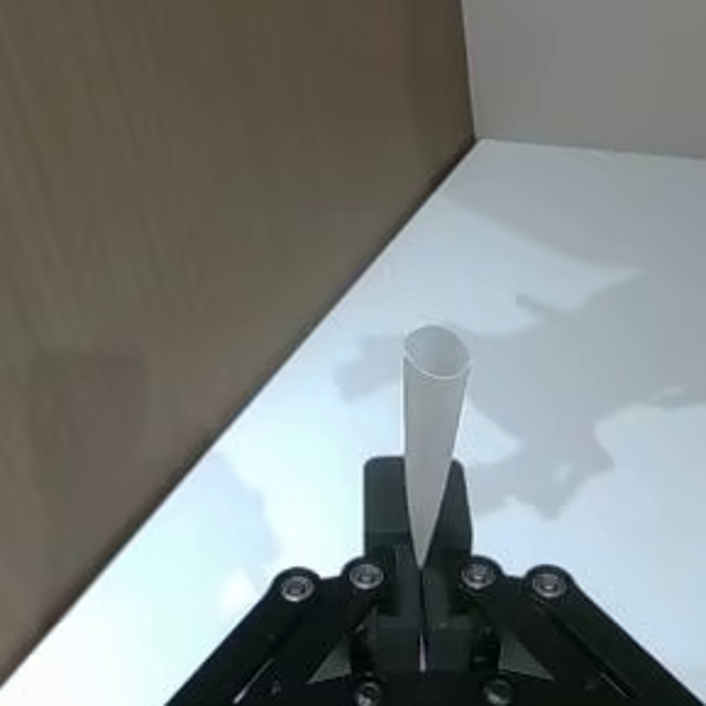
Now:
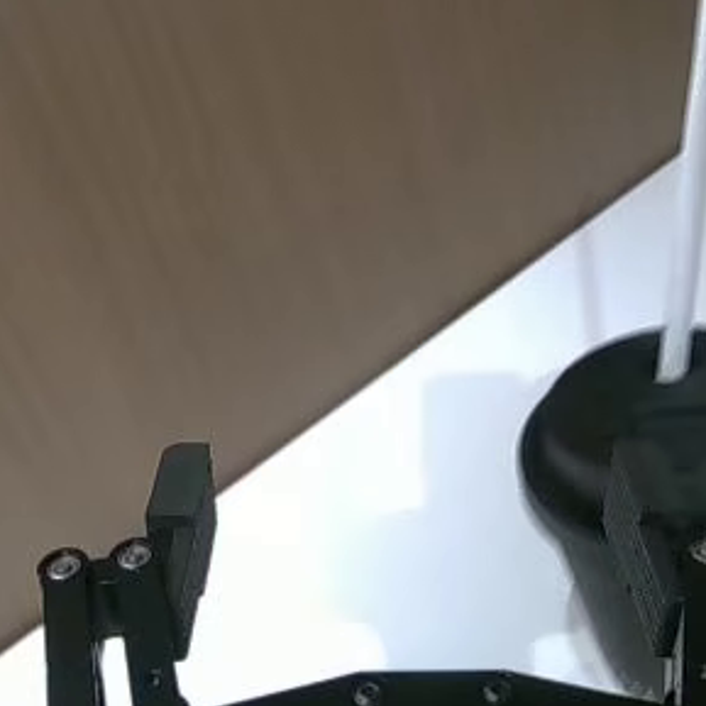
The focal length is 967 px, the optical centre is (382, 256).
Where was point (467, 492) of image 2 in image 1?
out of view
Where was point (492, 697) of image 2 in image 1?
on the gripper
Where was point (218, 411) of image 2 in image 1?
out of view
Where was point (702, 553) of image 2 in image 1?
on the gripper
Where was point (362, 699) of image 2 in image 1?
on the gripper
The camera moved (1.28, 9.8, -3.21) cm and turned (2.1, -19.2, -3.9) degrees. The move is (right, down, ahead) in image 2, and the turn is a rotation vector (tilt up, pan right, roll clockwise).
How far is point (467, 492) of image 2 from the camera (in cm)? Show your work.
Match in image 1: out of view, so can't triangulate
Depth by eye ≈ 41.6 cm
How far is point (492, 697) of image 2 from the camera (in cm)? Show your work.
Match in image 1: it moves with the camera, so can't triangulate
Depth by eye ≈ 12.0 cm
